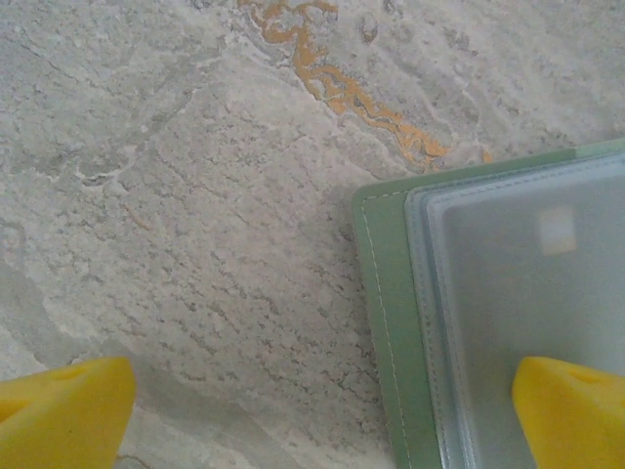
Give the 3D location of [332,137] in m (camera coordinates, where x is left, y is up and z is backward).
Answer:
(-0.004, 0.027, -0.105)

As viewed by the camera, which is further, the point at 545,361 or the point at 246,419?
the point at 246,419

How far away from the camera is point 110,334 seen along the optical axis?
0.111 meters

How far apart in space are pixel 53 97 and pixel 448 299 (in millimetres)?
126

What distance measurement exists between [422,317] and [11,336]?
0.393 feet

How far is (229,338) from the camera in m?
0.108

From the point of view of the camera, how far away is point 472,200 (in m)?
0.098

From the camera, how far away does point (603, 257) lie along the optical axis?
0.097m

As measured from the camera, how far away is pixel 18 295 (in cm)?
11.3

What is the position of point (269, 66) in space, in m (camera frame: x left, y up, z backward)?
(0.013, 0.047, -0.106)

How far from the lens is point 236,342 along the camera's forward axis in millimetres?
108

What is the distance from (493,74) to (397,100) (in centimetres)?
2.6

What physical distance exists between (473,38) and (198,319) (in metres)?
0.108

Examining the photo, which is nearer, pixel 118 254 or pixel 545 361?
pixel 545 361

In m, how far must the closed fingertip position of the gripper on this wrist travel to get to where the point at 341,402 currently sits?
0.018

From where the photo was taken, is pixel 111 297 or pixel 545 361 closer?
pixel 545 361

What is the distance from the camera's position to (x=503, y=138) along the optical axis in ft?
0.332

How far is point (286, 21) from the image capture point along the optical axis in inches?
4.13

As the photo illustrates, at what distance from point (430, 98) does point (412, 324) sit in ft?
0.199

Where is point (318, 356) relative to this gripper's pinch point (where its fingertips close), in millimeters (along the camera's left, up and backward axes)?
(1, 2, -13)

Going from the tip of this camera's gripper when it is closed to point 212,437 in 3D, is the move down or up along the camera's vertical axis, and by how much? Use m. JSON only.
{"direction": "down", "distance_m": 0.023}

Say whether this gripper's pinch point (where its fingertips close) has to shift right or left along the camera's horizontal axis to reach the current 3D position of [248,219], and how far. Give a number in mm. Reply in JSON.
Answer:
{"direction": "left", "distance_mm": 20}

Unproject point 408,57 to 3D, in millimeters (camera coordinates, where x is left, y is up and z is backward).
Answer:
(-25, 48, -103)

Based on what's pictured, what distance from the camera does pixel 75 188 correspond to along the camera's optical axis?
11.1cm

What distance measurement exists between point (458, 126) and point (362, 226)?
1.45 inches
